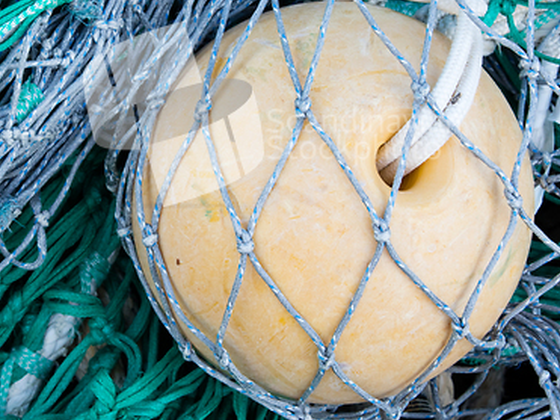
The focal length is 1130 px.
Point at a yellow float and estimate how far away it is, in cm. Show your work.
Location: (334, 209)
Endpoints: (252, 30), (412, 378)
Size in the image = √((412 - 252)² + (378 - 30)²) = 383 px
Physical size ≈ 19.0 cm
Depth = focal length × physical size / size in the image = 1130 × 19.0 / 383 = 56.1 cm
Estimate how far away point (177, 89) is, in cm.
60.4
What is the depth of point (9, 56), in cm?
58.2
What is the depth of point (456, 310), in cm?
57.0
